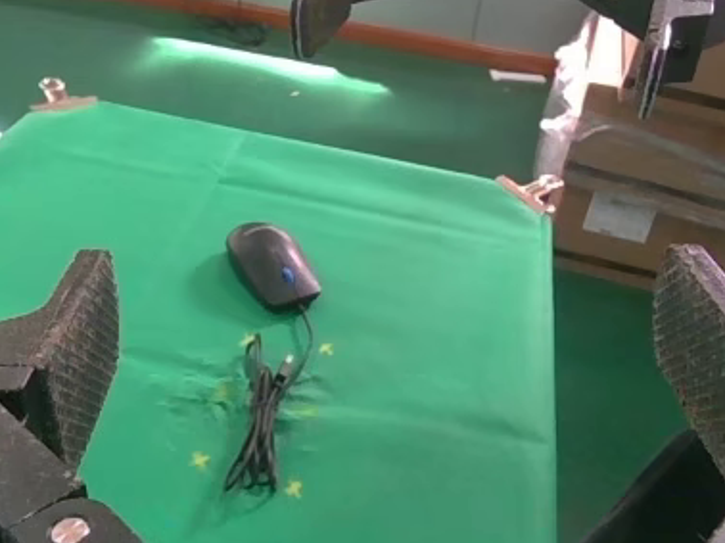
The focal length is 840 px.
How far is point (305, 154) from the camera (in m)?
0.942
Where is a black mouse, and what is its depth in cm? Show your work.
Position in the image: (271, 263)
Opposite edges: (246, 225), (300, 313)
Apparent size = √((300 − 246)² + (313 − 225)²) = 103 px
Actual size ≈ 9.6 cm
Depth = focal length × actual size ÷ apparent size = 840 × 9.6 ÷ 103 = 78.3 cm
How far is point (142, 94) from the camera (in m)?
2.603
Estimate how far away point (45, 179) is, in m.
0.858
